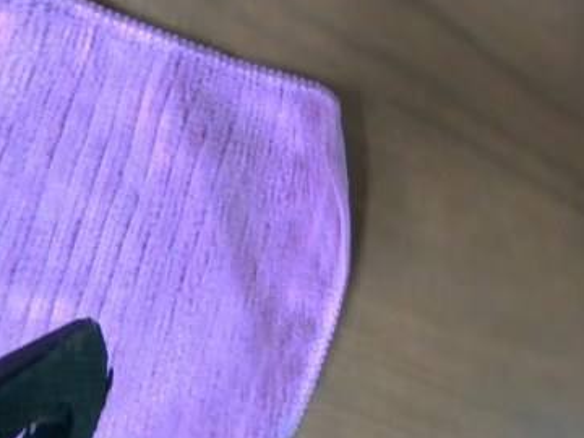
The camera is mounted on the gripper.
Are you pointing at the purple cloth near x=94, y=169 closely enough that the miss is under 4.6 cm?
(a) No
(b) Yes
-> a
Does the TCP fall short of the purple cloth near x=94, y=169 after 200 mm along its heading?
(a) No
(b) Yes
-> a
